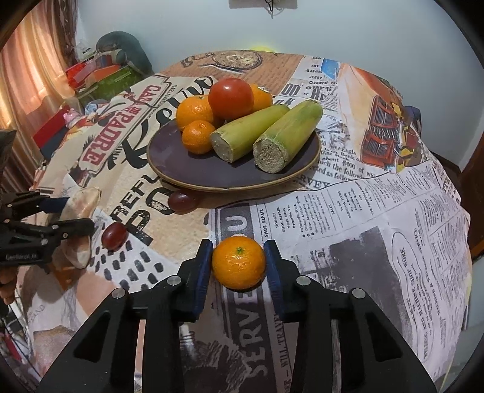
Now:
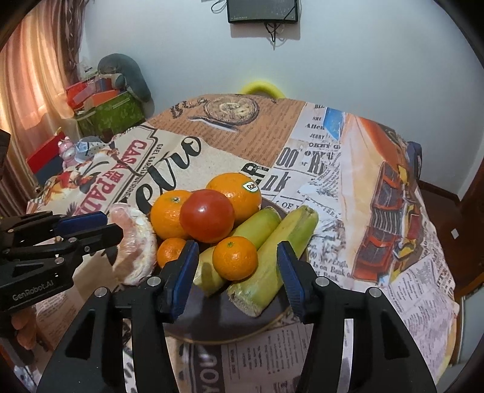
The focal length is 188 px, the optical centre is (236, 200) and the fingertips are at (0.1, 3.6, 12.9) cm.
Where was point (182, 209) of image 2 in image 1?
[210, 92]
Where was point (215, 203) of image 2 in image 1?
[239, 86]
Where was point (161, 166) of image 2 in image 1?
[178, 96]
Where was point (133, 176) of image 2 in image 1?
[151, 108]
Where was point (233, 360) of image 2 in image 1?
[265, 220]
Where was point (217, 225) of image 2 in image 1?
[241, 100]
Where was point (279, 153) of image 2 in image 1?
[282, 87]
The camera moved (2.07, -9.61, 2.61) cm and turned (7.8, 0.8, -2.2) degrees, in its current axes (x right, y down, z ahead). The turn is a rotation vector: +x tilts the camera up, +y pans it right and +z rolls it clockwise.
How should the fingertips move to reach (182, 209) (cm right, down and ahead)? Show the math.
In image 1: (210, 92)
Lens distortion: too large to triangulate
Estimated depth ≈ 15.5 cm
Right of the camera ≈ -4.6 cm
Down from the camera ≈ 0.8 cm
Offset = (right, down, depth) - fingertips = (-4.6, 0.8, 15.5) - (0.1, 3.6, 12.9) = (-4.7, -2.8, 2.6) cm
Is that point where the fingertips would close? no
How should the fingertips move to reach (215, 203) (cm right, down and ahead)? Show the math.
In image 1: (239, 86)
Lens distortion: too large to triangulate
Estimated depth ≈ 15.2 cm
Right of the camera = (x - centre x) · depth / focal length = (215 - 236) · 15.2 / 188 = -1.7 cm
Down from the camera = (y - centre y) · depth / focal length = (203 - 200) · 15.2 / 188 = 0.2 cm
Offset = (right, down, depth) - fingertips = (-1.7, 0.2, 15.2) - (0.1, 3.6, 12.9) = (-1.8, -3.4, 2.3) cm
Is that point where the fingertips would close? no
